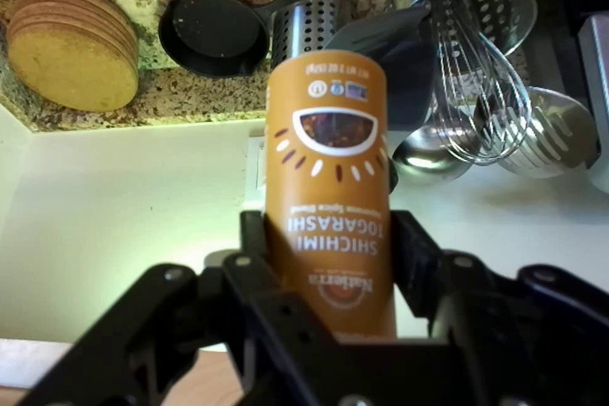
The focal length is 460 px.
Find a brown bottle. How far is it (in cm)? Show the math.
Pixel: (326, 205)
Opposite edges: (266, 199), (387, 194)
Span in the image = √((387 - 266)² + (199 - 194)²) = 121 px
Real span ≈ 4.1 cm
Distance = focal length · real span / span in the image = 460 · 4.1 / 121 = 15.6 cm
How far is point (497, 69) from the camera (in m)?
0.425
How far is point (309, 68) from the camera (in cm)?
16.0
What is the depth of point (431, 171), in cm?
48.7
